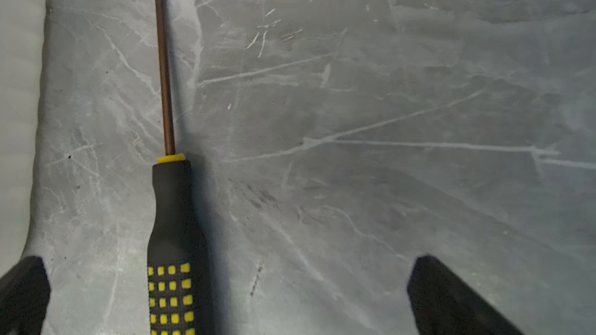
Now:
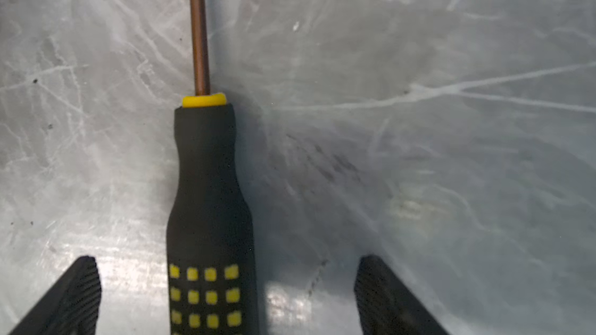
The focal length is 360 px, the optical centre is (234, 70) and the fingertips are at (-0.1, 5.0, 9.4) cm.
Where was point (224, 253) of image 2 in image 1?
[180, 255]
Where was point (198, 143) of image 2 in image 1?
[165, 186]
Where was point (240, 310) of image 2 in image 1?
[192, 294]
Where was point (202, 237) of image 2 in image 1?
[166, 245]
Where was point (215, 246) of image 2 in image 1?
[174, 250]
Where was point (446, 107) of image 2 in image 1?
[327, 151]
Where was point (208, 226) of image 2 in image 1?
[170, 237]
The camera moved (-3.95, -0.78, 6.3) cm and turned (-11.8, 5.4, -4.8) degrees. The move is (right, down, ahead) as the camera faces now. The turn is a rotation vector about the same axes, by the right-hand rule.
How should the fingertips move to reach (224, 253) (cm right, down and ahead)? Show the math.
Same point in image 1: (180, 255)
Lens distortion: small
With the camera's turn undone = (180, 255) rotated by (11.8, -5.4, 4.8) degrees = (139, 166)
Parallax in y = 166 - 253 = -87 px
Pixels from centre = 166 - 70 = 96 px
Depth = (focal length · move down - pixels from centre · move ahead) / parallax = (360 · (-0.78) - 96 · 6.3) / (-87) = (-280.8 - 604.8) / (-87) = -885.6 / (-87) = 10.2 cm
Right of the camera ≈ -0.3 cm
Down from the camera ≈ 4.9 cm
Offset = (right, down, depth) - fingertips = (-0.3, 4.9, 10.2) - (-0.1, 5.0, 9.4) = (-0.2, -0.1, 0.8) cm
Between the fingers? maybe
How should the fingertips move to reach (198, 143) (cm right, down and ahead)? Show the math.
Same point in image 1: (165, 186)
Lens distortion: small
With the camera's turn undone = (165, 186) rotated by (11.8, -5.4, 4.8) degrees = (126, 103)
Parallax in x = 126 - 198 = -72 px
Pixels from centre = 126 - 234 = -108 px
Depth = (focal length · move right - pixels from centre · move ahead) / parallax = (360 · (-3.95) - (-108) · 6.3) / (-72) = (-1422 - (-680.4)) / (-72) = -741.6 / (-72) = 10.3 cm
Right of the camera ≈ -1.0 cm
Down from the camera ≈ 1.9 cm
Offset = (right, down, depth) - fingertips = (-1.0, 1.9, 10.3) - (-0.1, 5.0, 9.4) = (-0.9, -3.1, 0.9) cm
Between the fingers? no
